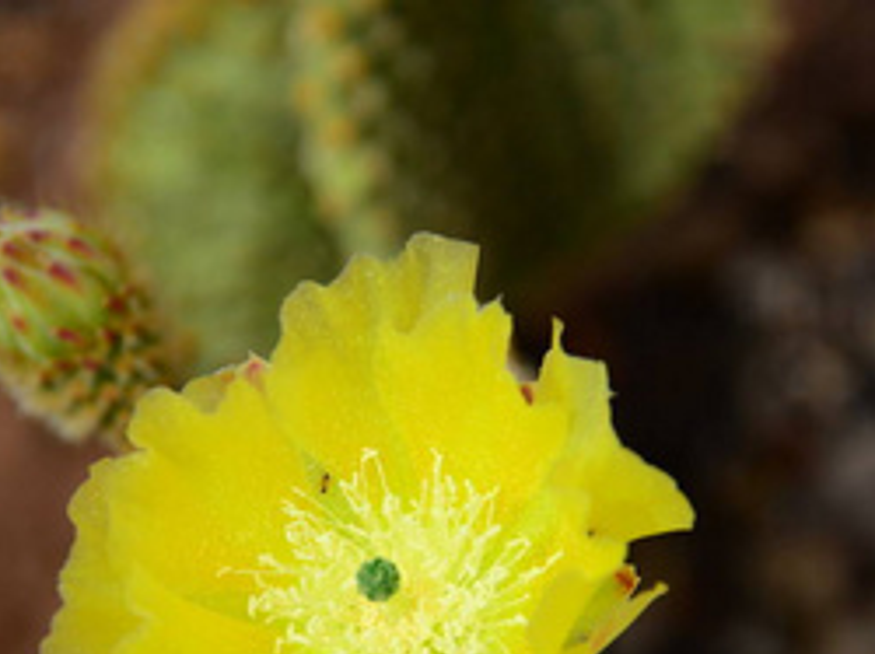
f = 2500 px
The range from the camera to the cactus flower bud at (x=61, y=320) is 0.278 meters.
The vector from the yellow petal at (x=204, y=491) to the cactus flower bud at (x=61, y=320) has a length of 0.030 meters.
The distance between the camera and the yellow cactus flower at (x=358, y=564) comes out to 0.275 meters.
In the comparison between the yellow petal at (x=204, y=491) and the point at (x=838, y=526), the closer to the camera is the yellow petal at (x=204, y=491).
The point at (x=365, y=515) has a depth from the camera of 0.273 meters.
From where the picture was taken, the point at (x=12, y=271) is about 0.275 meters away.
